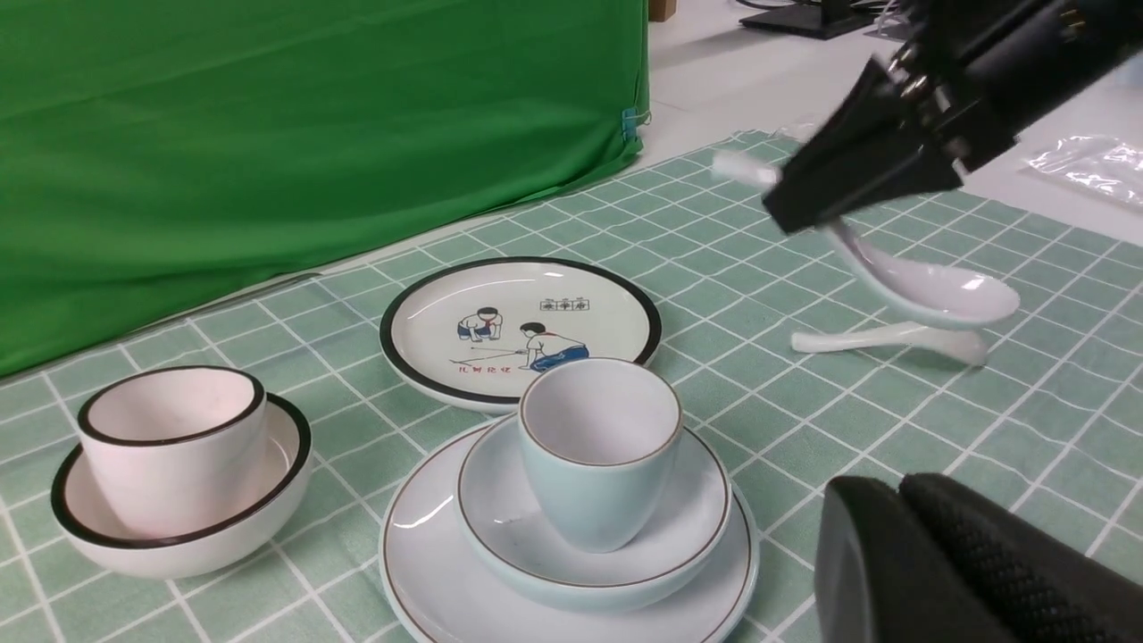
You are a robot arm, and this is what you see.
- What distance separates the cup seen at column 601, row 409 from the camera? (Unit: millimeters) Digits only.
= 387
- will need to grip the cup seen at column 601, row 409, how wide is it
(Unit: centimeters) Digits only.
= 6.6
